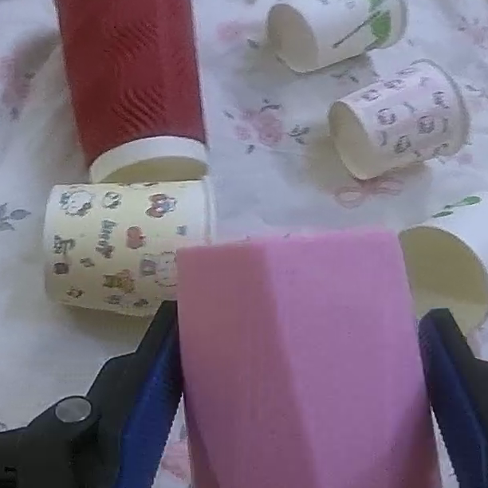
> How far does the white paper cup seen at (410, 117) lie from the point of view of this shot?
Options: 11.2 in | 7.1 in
11.2 in
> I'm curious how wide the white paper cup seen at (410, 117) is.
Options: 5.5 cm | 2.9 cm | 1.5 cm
5.5 cm
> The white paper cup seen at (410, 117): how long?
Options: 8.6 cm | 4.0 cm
8.6 cm
